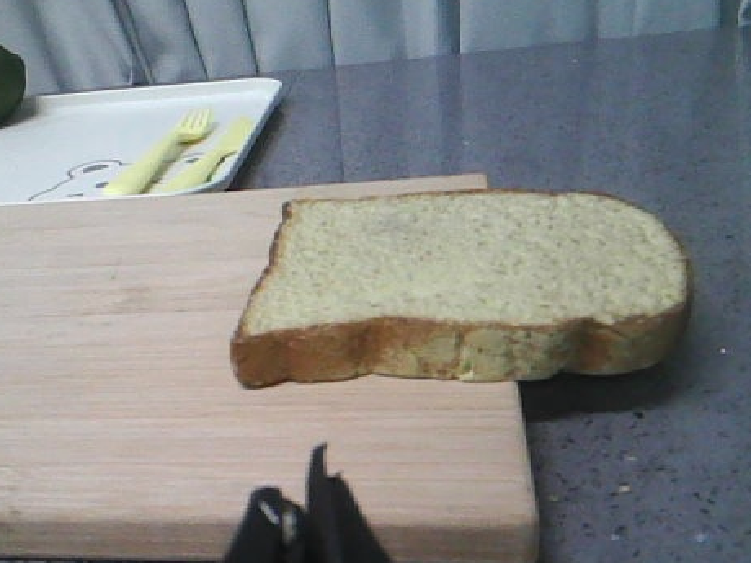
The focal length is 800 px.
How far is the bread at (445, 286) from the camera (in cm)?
25.6
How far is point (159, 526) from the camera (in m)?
0.209
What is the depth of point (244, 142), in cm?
49.7
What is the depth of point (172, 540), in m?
0.211
